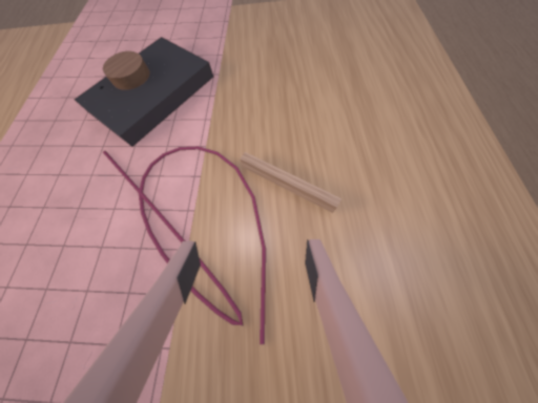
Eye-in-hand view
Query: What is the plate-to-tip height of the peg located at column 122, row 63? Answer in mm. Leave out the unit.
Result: 15
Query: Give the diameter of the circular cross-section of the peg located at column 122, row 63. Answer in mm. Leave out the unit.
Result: 44
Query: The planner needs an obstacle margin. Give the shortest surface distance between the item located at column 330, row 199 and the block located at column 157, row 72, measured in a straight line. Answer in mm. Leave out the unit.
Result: 116
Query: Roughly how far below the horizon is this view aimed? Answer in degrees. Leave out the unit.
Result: 68
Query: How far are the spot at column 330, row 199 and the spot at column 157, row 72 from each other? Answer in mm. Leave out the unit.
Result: 249
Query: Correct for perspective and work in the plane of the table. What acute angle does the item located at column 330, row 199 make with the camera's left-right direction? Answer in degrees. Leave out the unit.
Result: 31
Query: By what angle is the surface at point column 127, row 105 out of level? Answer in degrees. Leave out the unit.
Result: 0
